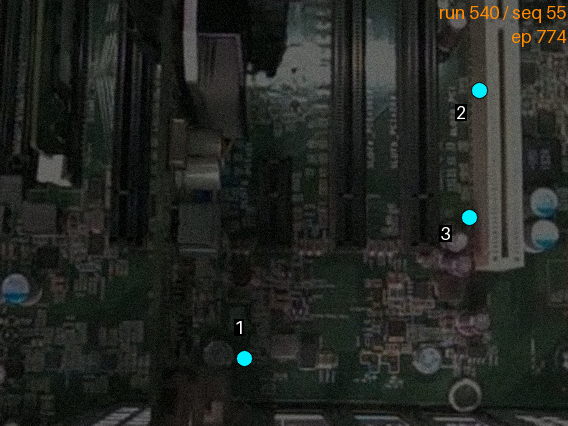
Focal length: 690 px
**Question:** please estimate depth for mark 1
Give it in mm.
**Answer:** ~191 millimetres

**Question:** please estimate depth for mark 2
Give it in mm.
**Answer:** ~198 millimetres

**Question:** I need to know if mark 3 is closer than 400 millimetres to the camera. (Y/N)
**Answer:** Y

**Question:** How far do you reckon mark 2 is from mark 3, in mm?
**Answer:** ~36 millimetres

